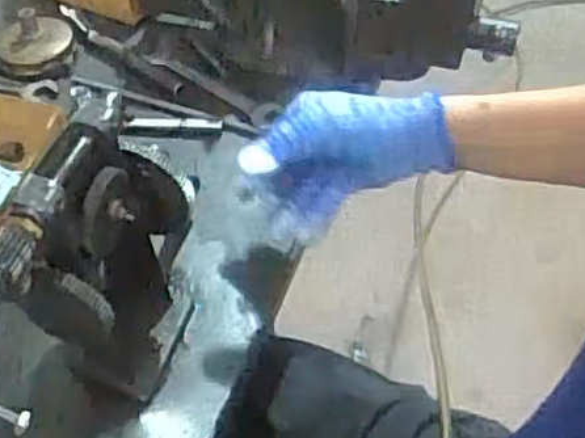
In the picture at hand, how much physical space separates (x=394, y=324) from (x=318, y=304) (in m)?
0.123

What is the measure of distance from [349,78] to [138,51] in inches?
8.28

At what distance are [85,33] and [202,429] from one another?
442 mm

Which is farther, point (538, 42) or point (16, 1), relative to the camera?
point (538, 42)

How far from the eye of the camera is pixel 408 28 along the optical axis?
682 mm

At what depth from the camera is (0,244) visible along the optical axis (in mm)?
372

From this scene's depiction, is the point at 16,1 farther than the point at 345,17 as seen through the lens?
Yes

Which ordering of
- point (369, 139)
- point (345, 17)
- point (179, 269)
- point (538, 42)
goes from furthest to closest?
point (538, 42)
point (345, 17)
point (179, 269)
point (369, 139)

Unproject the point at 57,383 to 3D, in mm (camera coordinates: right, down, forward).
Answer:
(-149, 104, 497)

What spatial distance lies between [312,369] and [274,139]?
23.9 cm

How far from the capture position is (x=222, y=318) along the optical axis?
55.6 cm

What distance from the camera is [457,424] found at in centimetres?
66.5

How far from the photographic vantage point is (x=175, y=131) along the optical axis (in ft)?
2.256

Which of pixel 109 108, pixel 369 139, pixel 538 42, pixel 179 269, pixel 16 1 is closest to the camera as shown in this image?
pixel 109 108

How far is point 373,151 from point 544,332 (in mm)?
912

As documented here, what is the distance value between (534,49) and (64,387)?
1.669 meters

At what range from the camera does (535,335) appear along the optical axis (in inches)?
52.31

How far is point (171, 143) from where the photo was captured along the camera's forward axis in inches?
26.87

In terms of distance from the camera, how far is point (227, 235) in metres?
0.610

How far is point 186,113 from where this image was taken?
2.295 feet

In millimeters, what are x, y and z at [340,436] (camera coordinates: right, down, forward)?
(34, 163, 623)

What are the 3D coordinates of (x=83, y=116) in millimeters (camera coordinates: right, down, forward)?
(-118, -58, 437)

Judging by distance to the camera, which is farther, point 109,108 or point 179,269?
point 179,269
